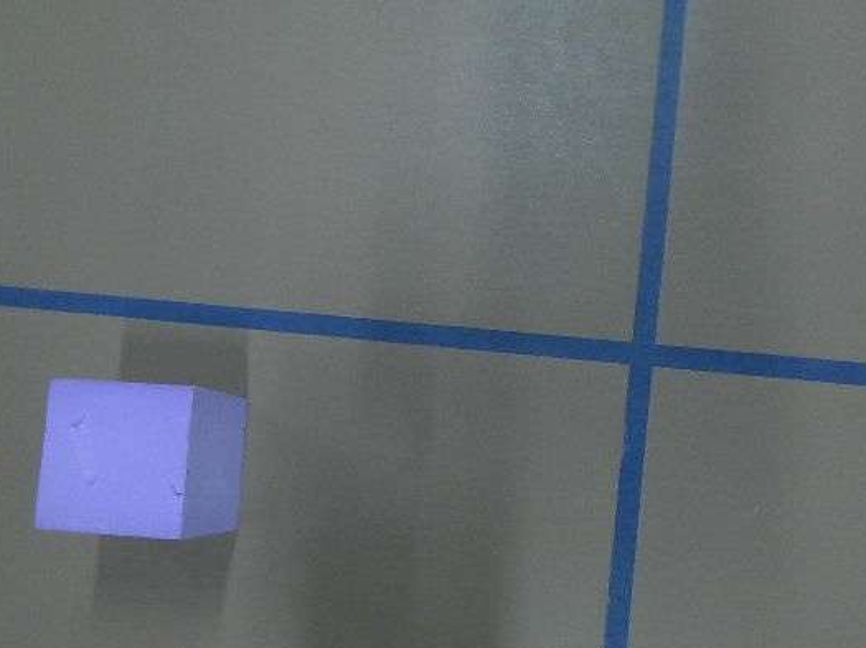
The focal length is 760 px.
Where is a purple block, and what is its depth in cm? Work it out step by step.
Position in the image: (141, 460)
Edge pixels: (42, 452), (241, 467)
Span in the image = sqrt((241 - 42)^2 + (467 - 452)^2) = 200 px
Real span ≈ 8.3 cm
Depth = focal length * real span / span in the image = 760 * 8.3 / 200 = 31.5 cm
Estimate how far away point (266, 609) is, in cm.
35.2
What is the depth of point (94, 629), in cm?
36.0
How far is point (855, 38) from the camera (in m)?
0.35
